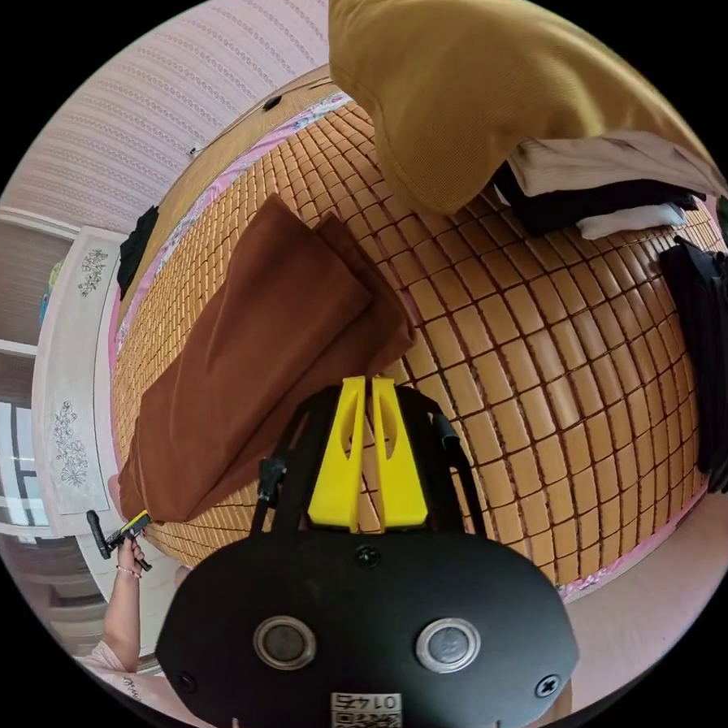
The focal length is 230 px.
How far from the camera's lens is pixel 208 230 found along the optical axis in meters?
0.47

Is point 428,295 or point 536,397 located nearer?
point 536,397

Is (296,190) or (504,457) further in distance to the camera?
(296,190)

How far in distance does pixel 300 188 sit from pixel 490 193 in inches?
12.50

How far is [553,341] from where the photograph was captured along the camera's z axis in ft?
0.56

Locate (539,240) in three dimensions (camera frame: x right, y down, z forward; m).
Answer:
(0.189, -0.138, 0.184)

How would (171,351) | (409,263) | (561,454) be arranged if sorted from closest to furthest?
1. (561,454)
2. (409,263)
3. (171,351)

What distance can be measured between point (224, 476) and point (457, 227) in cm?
47.4

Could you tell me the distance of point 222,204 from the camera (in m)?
0.47

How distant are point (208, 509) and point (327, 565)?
467mm

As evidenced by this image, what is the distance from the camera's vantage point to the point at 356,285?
0.24 meters

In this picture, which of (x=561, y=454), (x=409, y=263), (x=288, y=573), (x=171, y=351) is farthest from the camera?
(x=171, y=351)

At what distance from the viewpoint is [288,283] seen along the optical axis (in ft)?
0.92

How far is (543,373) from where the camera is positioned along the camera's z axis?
17.2 centimetres

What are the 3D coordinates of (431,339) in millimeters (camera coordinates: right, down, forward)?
(67, -25, 218)

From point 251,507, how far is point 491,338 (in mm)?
389

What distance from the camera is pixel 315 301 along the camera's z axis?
26.1 centimetres

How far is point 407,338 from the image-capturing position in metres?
0.22

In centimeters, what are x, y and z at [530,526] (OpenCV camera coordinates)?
(16.5, 15.6, 15.1)

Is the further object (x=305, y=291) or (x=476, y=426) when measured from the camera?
(x=305, y=291)

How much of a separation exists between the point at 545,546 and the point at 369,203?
1.525 feet

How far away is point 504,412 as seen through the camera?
18.2 centimetres

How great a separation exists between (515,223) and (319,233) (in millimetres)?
251
